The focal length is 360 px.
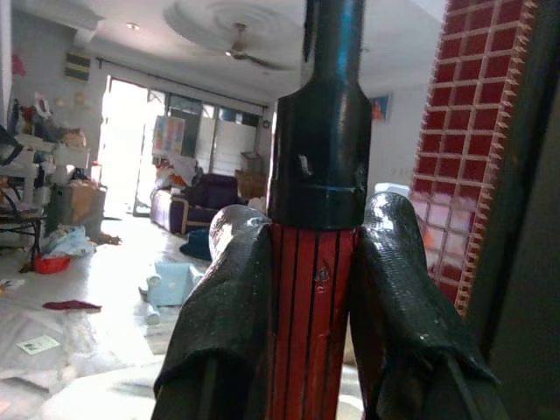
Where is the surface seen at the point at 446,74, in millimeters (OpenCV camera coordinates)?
(326, -267, 713)

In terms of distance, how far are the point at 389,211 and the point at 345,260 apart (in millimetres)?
16

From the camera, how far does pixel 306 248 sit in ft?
0.256

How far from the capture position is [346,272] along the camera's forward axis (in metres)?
0.079

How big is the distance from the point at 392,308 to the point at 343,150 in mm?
32

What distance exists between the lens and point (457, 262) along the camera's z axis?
0.696 m

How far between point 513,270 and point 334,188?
0.761 meters

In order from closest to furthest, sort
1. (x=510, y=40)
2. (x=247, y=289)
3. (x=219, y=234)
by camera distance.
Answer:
1. (x=247, y=289)
2. (x=219, y=234)
3. (x=510, y=40)

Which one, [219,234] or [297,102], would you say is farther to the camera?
[219,234]

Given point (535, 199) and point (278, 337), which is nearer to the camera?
point (278, 337)

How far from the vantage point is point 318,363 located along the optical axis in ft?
0.255

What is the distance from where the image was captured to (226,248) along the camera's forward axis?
78 millimetres

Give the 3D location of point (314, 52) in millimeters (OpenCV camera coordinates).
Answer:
(6, -30, 69)

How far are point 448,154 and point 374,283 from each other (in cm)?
72.8

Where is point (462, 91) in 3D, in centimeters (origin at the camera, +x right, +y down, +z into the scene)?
(34.7, -22.7, 69.1)

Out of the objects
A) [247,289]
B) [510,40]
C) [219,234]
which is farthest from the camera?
[510,40]

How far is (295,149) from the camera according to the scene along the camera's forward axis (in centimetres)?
7.5

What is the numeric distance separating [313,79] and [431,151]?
73.9 cm

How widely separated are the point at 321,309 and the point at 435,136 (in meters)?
0.741

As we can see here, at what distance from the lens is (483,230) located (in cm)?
67.4

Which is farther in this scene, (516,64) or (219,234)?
(516,64)

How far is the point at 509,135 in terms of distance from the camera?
0.645 m

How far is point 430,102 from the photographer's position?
73.8cm
